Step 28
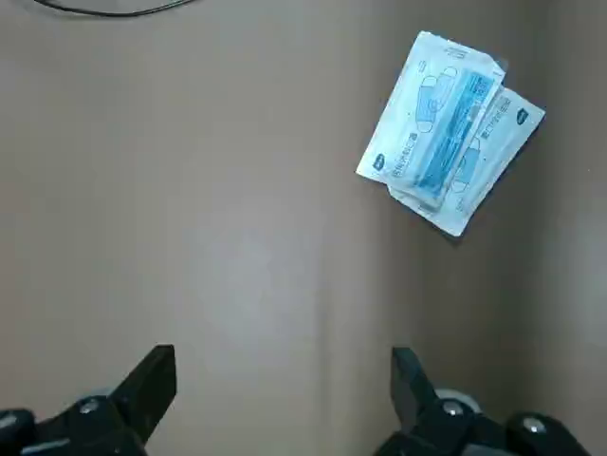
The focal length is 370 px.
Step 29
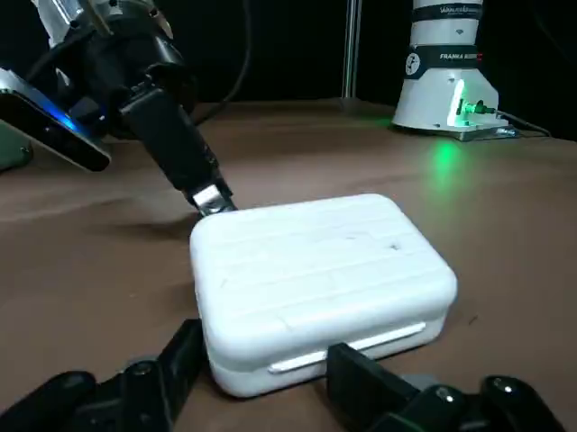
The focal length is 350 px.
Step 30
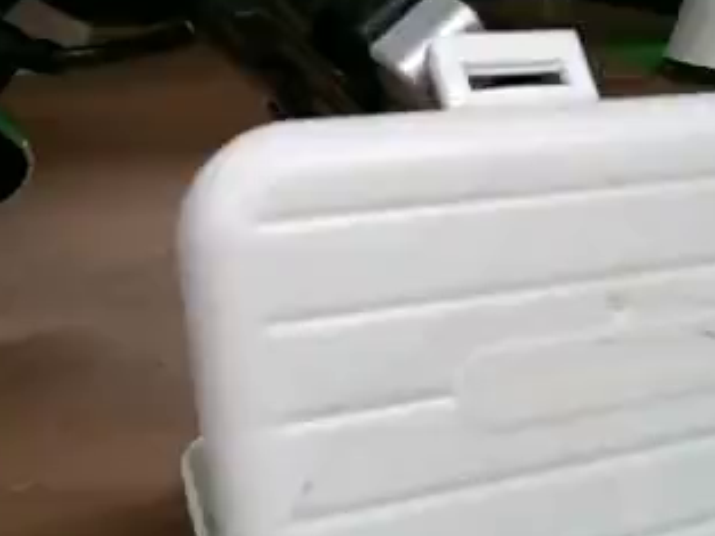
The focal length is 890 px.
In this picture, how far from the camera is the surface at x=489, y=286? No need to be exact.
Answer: ~11 centimeters
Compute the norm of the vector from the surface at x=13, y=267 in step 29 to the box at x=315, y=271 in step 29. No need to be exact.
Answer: ~21 centimeters
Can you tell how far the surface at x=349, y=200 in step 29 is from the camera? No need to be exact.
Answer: ~18 centimeters
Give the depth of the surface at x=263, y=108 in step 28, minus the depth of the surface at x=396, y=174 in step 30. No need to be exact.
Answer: 51 centimeters
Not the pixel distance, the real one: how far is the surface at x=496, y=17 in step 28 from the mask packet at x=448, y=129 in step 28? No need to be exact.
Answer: ~19 centimeters
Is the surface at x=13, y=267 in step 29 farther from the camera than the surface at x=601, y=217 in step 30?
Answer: yes
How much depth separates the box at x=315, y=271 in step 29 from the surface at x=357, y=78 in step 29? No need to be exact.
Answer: ~113 centimeters
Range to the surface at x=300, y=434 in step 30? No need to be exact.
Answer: ~10 centimeters
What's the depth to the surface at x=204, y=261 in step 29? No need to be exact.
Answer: ~14 centimeters
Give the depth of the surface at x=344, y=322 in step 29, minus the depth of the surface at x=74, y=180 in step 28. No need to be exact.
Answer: -51 centimeters
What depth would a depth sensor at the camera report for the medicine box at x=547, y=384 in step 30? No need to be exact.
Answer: ~11 centimeters
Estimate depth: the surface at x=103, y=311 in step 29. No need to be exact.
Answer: ~18 centimeters
